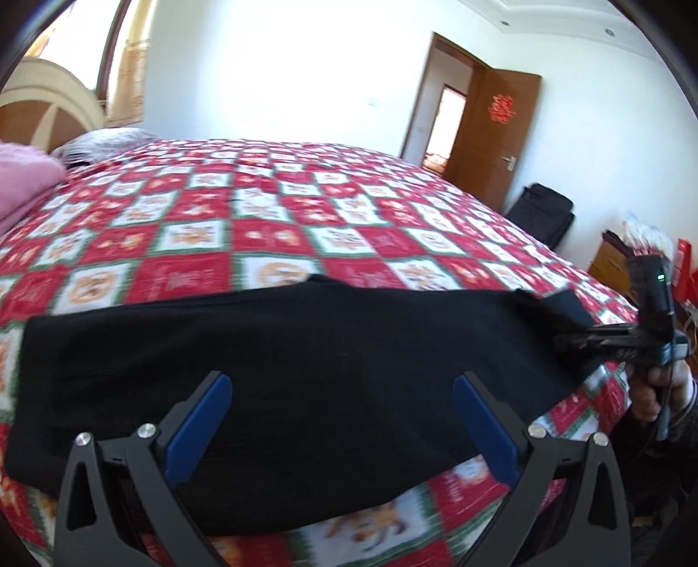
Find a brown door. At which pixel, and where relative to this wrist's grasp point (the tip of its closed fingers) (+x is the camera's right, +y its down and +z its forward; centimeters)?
(493,131), offset (158.8, -177.6, 190.9)

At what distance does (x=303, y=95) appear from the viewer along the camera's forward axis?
69.83 inches

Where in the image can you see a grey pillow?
(104,141)

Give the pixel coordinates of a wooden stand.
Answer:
(610, 261)

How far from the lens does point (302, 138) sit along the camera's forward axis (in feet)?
6.628

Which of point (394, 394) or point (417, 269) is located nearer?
point (394, 394)

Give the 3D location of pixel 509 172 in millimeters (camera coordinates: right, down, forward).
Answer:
(1641, -1221, 2010)

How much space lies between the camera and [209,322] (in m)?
0.154

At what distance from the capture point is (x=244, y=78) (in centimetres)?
150.7

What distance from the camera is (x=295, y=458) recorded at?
12.1 centimetres

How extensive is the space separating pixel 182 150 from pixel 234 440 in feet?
3.295

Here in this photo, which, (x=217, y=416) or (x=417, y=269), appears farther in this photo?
(x=417, y=269)

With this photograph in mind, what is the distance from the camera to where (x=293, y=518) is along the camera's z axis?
10.1cm

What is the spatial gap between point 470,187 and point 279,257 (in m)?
2.948

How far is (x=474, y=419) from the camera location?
0.083 meters

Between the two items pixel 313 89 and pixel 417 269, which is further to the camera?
pixel 313 89

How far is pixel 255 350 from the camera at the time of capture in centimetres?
15.5

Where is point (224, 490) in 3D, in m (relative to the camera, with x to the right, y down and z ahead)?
(-0.058, 0.095, 0.097)

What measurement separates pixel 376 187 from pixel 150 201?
0.502 metres

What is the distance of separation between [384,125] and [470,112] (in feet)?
3.884

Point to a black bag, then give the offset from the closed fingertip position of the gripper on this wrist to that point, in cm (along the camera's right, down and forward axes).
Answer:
(541,213), offset (174.9, -77.3, 163.6)
